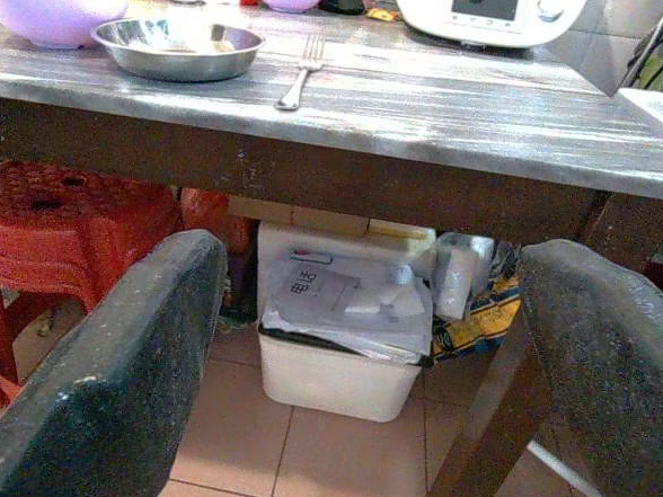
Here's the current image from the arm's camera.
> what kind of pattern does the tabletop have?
it has a streaky grey and white pattern, a bit like marble.
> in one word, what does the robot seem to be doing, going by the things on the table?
tidying
> Which of these two is further from the camera: the fork seen at (x=305, y=68), the spot at pixel (x=406, y=311)?
the spot at pixel (x=406, y=311)
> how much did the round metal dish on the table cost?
i can't tell what it cost from the photo.
